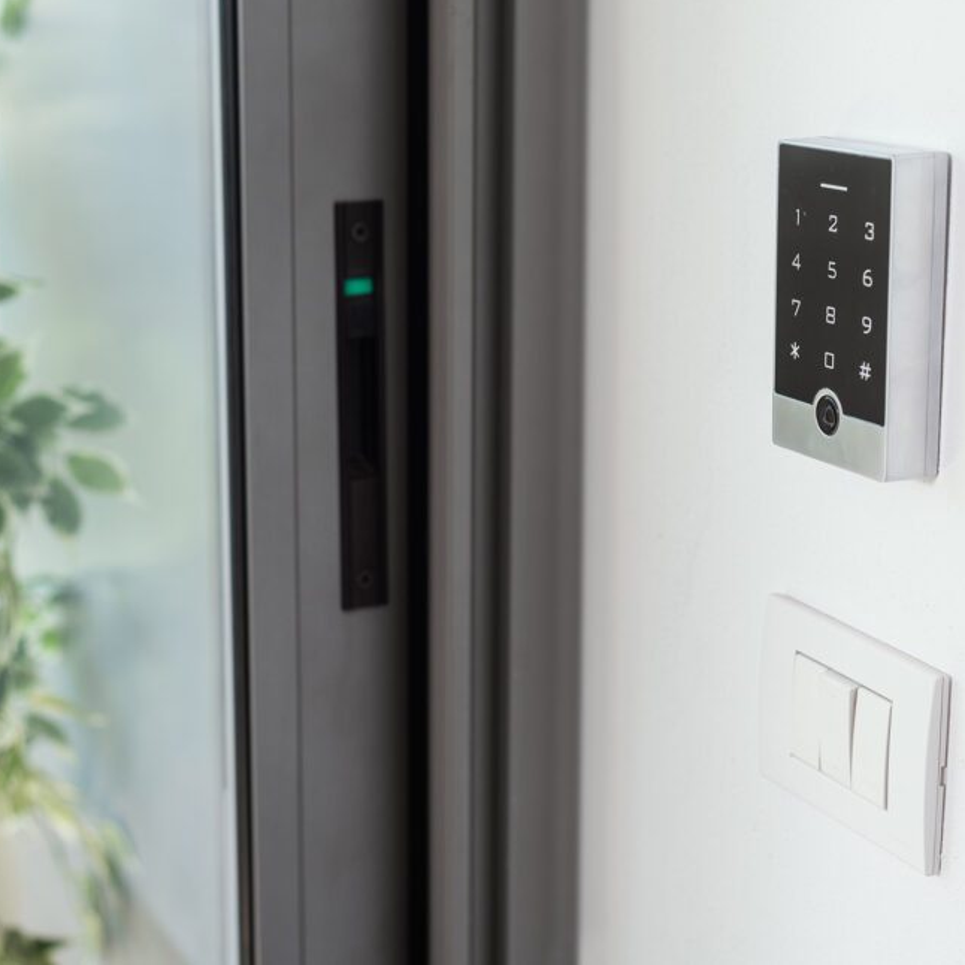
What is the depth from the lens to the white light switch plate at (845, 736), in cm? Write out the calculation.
Edges: (771, 596), (935, 875)
Actual size parallel to the image plane ≈ 14.3 cm
Size in pixels = sqrt((935 - 771)^2 + (875 - 596)^2) = 324 px
Focal length ≈ 1580 px
Depth = focal length * actual size / size in pixels = 1580 * 14.3 / 324 = 69.7 cm
